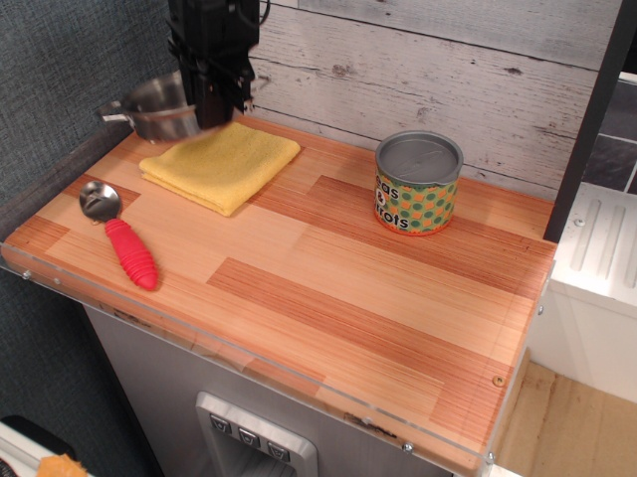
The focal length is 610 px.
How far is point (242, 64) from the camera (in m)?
0.415
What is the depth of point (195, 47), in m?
0.420
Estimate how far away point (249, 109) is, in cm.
42.2
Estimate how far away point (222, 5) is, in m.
0.398
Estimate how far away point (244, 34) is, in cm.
42.5
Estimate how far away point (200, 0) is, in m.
0.385
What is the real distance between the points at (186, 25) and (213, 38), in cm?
2.4
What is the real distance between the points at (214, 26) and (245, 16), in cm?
2.5
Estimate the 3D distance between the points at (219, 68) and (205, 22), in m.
0.030
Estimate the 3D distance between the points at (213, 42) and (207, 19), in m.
0.018
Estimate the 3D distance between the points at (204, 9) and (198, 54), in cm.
3.5
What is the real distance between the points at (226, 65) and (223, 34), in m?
0.022
